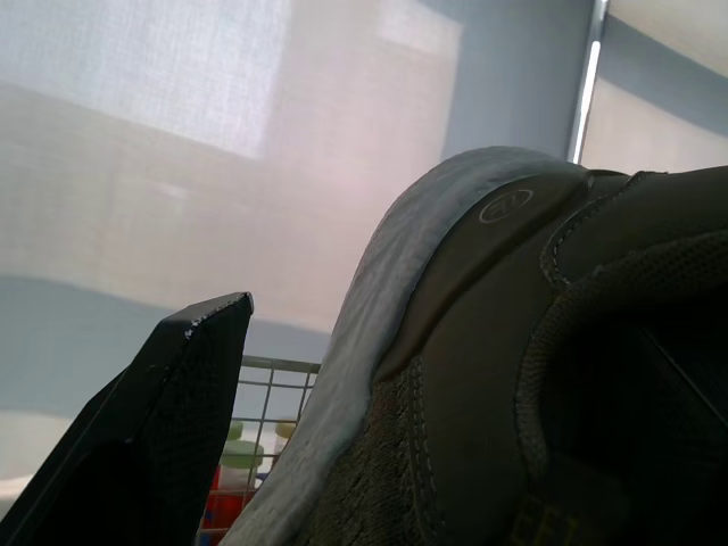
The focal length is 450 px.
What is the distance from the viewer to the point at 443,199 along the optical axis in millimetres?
127

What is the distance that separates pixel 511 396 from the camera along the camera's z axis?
65 mm

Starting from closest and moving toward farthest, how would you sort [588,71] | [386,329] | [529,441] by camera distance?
[529,441] → [386,329] → [588,71]

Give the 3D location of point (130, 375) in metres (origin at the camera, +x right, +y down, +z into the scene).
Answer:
(-0.036, 0.016, 0.067)

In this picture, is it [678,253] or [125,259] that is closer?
[678,253]

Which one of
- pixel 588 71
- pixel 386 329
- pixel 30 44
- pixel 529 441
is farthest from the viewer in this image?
pixel 588 71

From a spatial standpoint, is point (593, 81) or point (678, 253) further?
point (593, 81)

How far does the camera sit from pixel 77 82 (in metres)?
0.57

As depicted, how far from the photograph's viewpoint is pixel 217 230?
0.67 meters

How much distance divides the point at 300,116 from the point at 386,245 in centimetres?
61.5

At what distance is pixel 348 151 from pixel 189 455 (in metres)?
0.69

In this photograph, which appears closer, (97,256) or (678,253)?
(678,253)

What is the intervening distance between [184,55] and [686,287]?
2.293 ft

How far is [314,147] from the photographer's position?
70.7 cm

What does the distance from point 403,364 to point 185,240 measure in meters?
0.63

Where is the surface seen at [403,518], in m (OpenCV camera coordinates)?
(0.006, 0.038, 0.068)

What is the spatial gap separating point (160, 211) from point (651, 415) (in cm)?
67.8

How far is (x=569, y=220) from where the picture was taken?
81mm

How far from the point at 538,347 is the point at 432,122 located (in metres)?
0.76

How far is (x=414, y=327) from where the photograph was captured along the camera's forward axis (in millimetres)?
100

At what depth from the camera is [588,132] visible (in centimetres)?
84.7

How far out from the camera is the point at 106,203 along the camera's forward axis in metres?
0.62

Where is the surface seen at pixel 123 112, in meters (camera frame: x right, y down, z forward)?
(-0.329, -0.216, 0.599)
